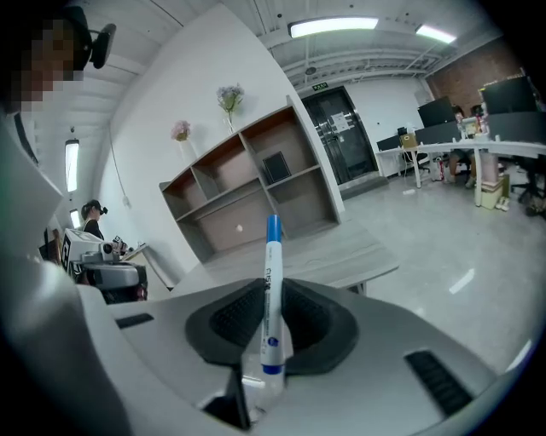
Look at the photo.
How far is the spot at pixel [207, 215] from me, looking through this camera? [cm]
The depth is 72.9 cm.

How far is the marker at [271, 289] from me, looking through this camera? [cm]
The depth is 10.0 cm.

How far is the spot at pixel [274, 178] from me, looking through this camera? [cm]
The depth is 50.7 cm.

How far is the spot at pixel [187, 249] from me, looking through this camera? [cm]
The depth is 90.5 cm.

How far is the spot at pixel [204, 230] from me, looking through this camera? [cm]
The depth is 77.1 cm.

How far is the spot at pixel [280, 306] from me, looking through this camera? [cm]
The depth is 9.5 cm.

